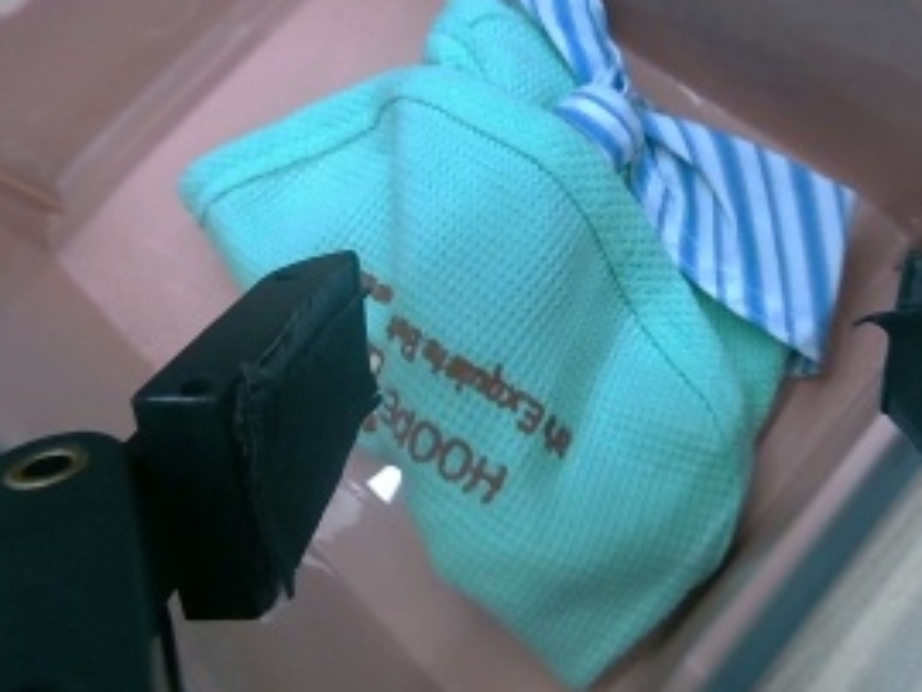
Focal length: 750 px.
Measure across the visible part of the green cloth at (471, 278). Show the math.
Actual size ≈ 16.2 cm
Endpoints: (332, 97), (702, 578)
Size in the image = √((702 − 332)² + (578 − 97)²) = 607 px
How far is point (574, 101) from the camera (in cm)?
19.1
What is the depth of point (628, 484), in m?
0.170
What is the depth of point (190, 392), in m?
0.071
